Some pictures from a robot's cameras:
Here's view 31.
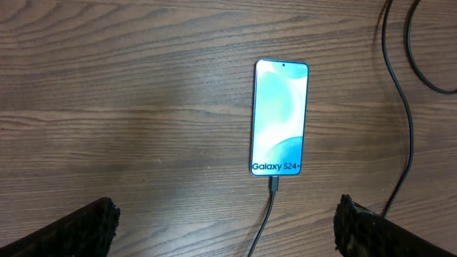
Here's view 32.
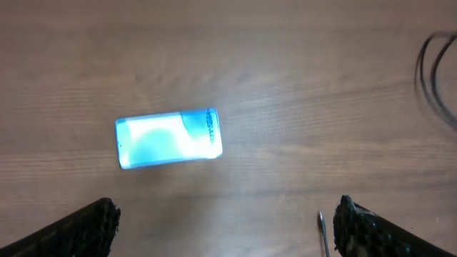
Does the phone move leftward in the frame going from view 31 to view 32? Yes
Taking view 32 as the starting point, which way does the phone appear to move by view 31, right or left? Right
